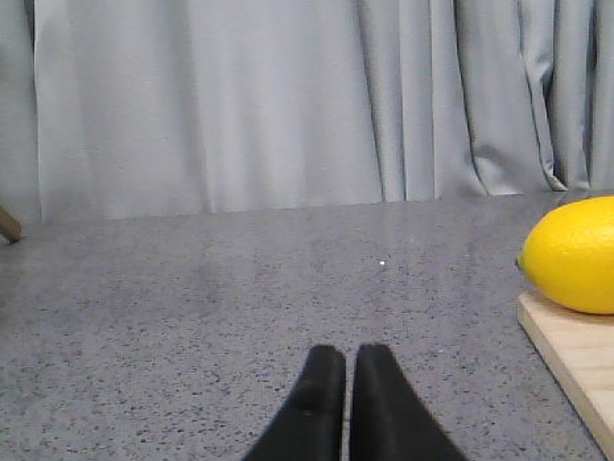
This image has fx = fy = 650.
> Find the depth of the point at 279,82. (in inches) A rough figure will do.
roughly 27 in
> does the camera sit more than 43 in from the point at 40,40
no
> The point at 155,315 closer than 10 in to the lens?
no
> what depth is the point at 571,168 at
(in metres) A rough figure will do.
roughly 0.70 m
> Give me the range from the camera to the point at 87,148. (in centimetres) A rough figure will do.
roughly 71 cm
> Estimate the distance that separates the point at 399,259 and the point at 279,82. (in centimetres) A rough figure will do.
roughly 26 cm
